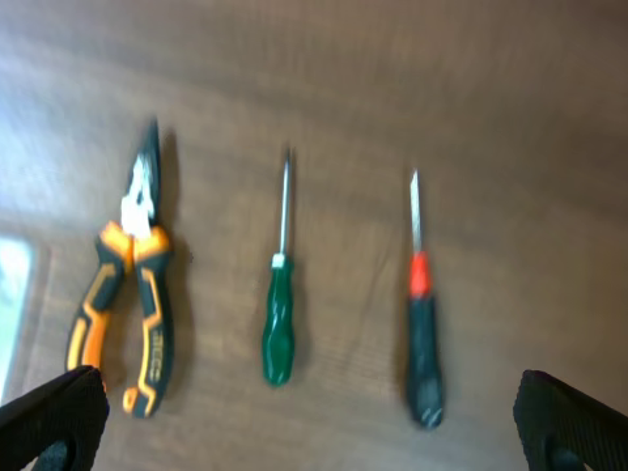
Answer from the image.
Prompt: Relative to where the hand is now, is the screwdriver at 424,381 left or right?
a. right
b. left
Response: a. right

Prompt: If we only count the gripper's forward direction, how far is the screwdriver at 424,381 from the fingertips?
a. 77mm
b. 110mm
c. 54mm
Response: b. 110mm

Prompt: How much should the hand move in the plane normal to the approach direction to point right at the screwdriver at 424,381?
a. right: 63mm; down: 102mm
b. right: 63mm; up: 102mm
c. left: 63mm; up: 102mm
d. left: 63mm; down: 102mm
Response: a. right: 63mm; down: 102mm

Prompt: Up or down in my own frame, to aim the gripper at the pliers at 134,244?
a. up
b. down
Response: b. down

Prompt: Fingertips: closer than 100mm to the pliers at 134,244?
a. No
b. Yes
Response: a. No

